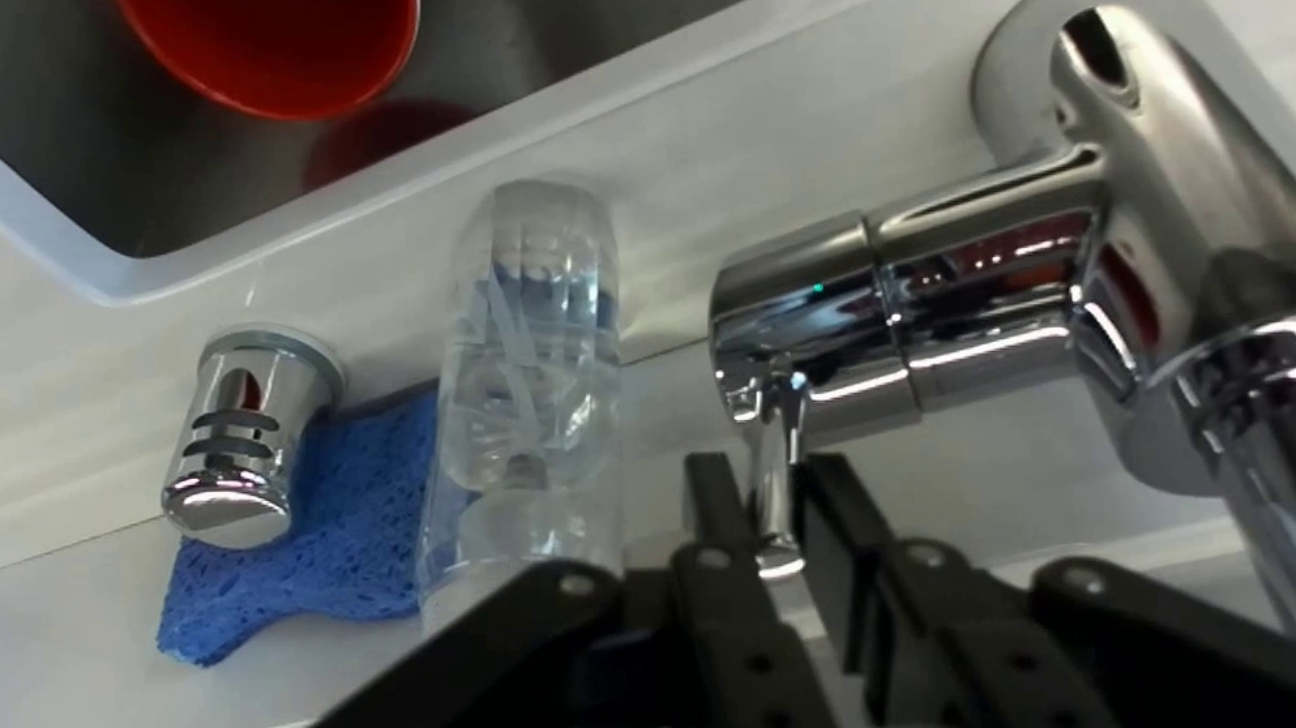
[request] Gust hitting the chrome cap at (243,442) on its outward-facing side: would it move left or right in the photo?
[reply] right
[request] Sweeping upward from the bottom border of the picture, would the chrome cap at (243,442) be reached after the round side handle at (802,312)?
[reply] no
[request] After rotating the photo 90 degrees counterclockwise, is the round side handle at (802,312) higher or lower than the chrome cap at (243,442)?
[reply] higher
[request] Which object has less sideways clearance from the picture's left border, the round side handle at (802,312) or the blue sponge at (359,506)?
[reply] the blue sponge
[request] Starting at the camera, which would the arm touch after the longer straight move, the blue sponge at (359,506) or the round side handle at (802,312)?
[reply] the blue sponge
